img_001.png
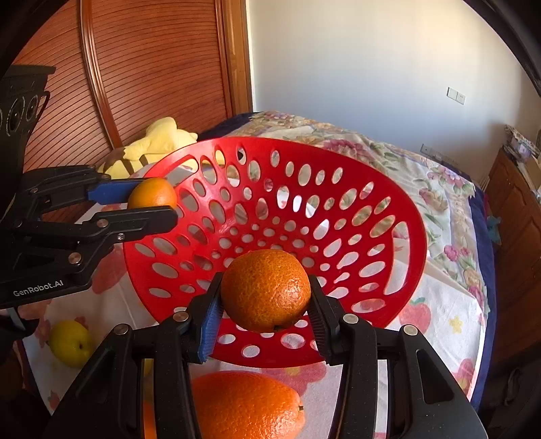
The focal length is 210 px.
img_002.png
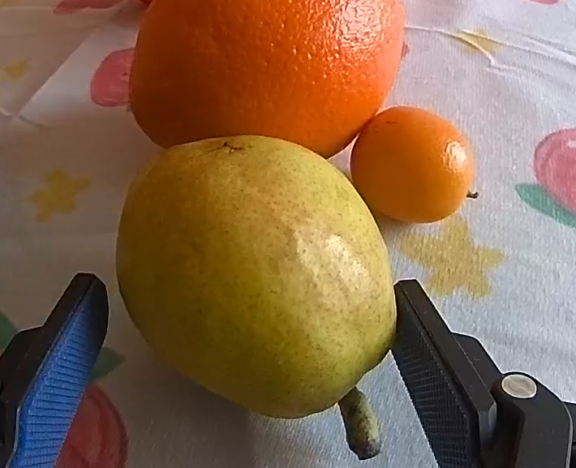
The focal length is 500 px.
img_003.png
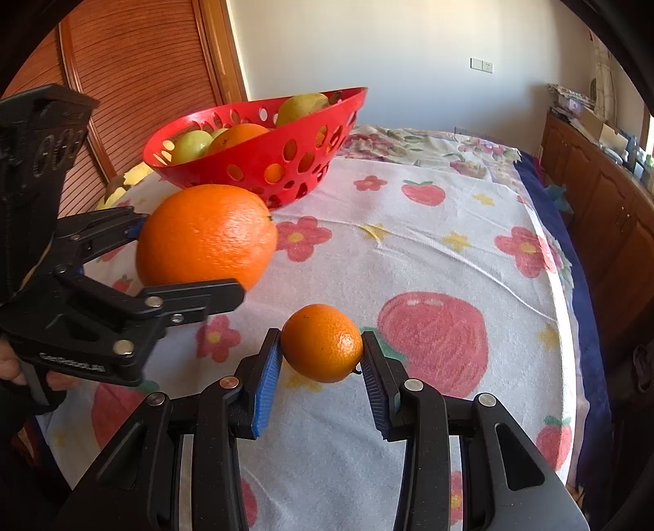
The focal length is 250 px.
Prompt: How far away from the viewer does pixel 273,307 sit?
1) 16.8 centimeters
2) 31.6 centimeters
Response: 1)

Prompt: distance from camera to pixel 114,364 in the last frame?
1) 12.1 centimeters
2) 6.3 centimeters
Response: 2)

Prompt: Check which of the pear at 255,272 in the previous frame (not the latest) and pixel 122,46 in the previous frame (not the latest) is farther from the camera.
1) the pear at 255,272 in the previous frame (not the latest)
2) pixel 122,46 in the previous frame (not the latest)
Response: 2)

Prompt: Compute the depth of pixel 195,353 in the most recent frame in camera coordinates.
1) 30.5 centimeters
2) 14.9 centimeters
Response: 2)

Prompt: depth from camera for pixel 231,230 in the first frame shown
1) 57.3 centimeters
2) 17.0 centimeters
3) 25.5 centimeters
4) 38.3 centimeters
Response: 3)

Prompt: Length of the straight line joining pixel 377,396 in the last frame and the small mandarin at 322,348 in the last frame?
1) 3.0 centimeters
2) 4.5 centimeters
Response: 1)

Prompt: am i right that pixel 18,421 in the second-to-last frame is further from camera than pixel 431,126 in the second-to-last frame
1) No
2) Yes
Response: 1)

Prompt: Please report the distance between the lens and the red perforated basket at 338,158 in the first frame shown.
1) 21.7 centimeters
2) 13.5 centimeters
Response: 1)

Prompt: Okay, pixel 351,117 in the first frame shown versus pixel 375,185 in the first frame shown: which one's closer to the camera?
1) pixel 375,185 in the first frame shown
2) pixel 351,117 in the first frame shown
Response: 1)

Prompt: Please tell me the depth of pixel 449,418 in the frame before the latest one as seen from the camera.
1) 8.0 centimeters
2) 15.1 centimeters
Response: 1)

